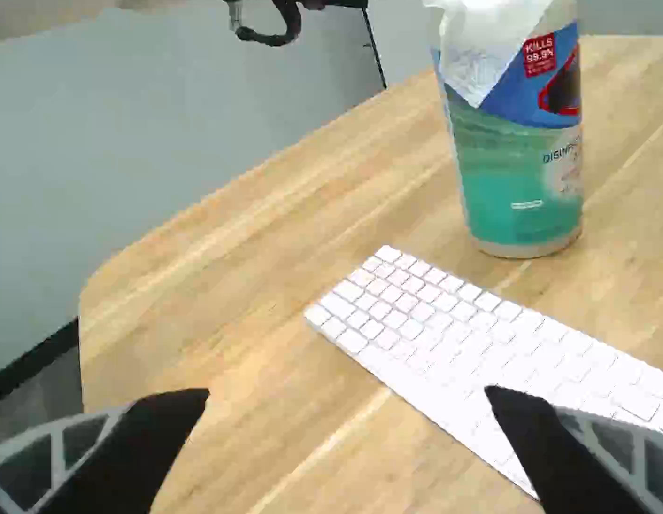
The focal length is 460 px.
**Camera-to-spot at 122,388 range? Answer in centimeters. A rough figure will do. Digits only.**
43

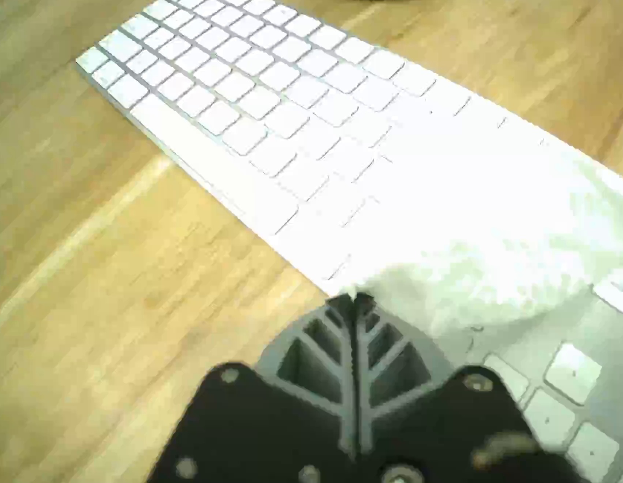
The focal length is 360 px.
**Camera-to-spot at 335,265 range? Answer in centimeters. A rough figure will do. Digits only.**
13

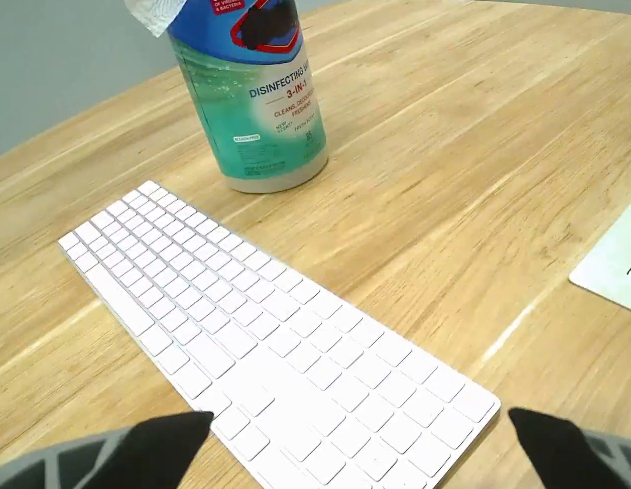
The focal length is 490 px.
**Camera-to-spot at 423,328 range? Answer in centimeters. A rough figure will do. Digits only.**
30

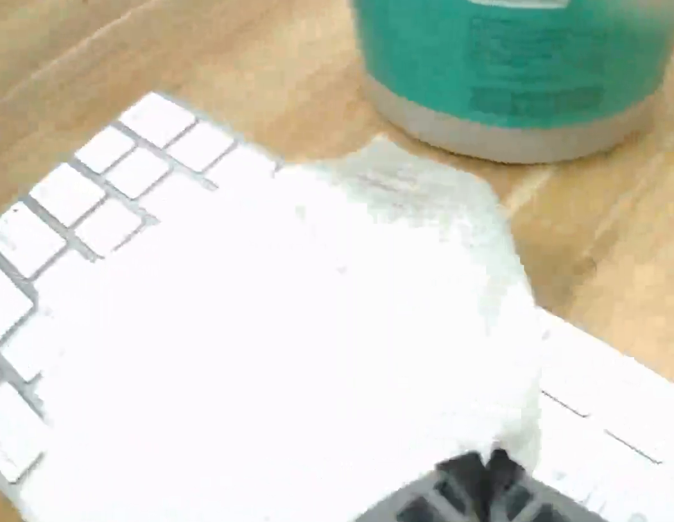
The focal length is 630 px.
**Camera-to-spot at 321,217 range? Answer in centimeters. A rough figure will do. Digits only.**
18

